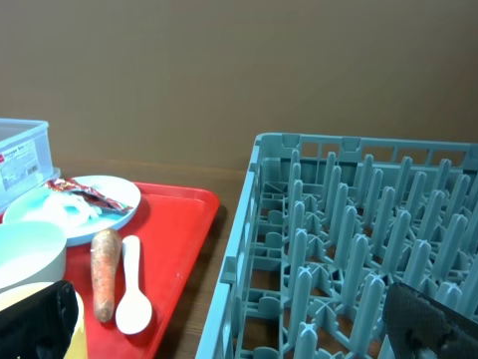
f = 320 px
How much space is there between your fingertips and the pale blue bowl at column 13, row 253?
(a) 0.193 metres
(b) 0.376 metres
b
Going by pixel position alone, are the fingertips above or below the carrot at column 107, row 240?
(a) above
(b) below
b
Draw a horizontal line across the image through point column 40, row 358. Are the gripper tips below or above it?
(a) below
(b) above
b
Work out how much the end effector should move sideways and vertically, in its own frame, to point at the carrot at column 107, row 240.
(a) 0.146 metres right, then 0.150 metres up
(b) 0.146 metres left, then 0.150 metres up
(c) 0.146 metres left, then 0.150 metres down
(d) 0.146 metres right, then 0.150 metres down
c
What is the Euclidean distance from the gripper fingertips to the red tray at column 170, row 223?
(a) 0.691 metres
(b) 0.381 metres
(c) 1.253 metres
b
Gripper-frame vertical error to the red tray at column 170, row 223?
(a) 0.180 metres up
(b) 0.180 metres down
b
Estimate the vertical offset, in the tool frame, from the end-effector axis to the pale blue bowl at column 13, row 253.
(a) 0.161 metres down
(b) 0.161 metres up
a
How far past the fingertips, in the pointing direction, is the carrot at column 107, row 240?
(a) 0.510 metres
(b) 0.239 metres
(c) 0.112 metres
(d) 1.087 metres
b
